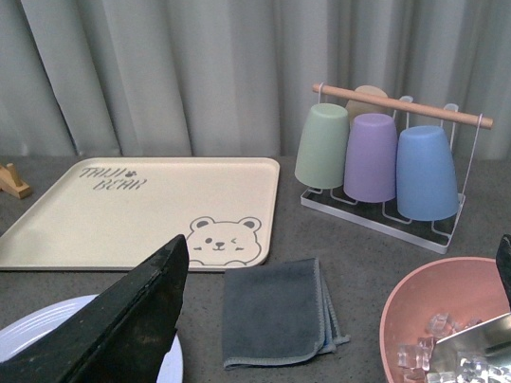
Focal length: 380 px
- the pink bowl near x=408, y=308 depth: 36.4 cm
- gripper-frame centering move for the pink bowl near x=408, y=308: 9.3 cm right, 23.8 cm down
